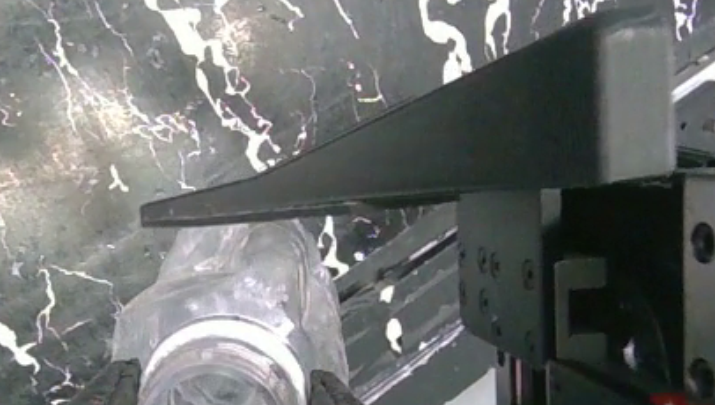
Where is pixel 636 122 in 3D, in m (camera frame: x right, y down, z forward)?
(0.035, -0.010, 0.106)

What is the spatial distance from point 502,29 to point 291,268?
37.0 cm

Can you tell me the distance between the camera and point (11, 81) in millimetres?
347

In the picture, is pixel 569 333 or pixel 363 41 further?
pixel 363 41

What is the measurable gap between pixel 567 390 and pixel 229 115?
30.2 cm

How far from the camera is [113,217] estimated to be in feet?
1.289

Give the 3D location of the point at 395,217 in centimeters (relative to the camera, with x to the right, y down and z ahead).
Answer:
(2.3, 1.1, 50.5)

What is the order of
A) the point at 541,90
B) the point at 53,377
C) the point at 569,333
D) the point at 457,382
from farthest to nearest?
the point at 457,382 > the point at 53,377 > the point at 569,333 > the point at 541,90

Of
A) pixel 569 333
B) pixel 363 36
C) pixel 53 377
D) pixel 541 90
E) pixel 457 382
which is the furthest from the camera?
pixel 457 382

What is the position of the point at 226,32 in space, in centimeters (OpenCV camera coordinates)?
(-7.0, -8.9, 40.6)

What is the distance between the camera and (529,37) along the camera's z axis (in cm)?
52.8

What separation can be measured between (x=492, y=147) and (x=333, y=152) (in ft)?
0.117

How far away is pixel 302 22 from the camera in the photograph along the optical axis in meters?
0.430

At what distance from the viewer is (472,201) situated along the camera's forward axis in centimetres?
19.1

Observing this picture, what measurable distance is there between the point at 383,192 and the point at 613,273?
1.85 inches

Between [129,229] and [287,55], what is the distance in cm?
13.0

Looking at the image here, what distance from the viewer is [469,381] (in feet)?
1.917

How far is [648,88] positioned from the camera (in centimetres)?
10.6

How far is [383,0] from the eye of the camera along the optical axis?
0.457 meters

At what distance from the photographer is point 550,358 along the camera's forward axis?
0.156 metres

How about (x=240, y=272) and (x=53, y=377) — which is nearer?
(x=240, y=272)
